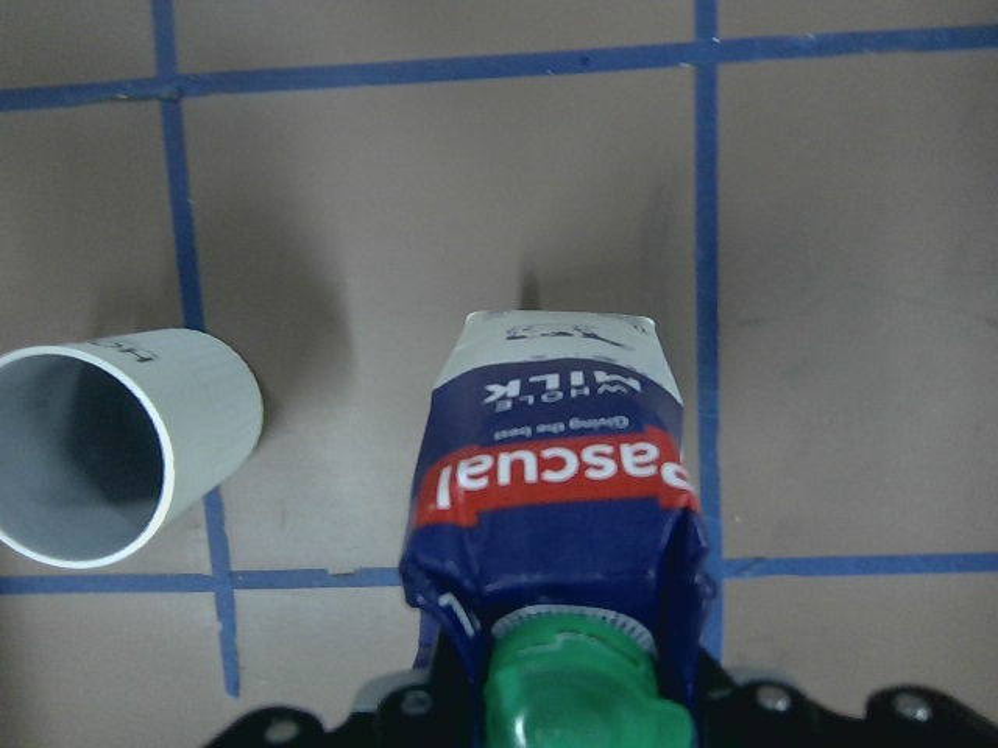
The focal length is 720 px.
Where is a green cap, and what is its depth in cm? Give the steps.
Position in the image: (569, 684)
Opposite edges: (488, 680), (655, 680)
Apparent span = 655 - 488 = 167 px
Actual span ≈ 2.8 cm
Distance from the camera = focal length × actual span / apparent span = 720 × 2.8 / 167 = 12.1 cm
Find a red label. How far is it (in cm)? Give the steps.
Position in the image: (621, 466)
Opposite edges: (422, 486), (683, 468)
Apparent span = √((683 - 422)² + (486 - 468)²) = 262 px
Actual span ≈ 5.6 cm
Distance from the camera = focal length × actual span / apparent span = 720 × 5.6 / 262 = 15.4 cm
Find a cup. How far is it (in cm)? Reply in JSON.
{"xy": [122, 427], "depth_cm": 34.5}
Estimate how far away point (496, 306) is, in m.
0.337
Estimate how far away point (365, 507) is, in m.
0.356
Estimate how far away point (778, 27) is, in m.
0.312
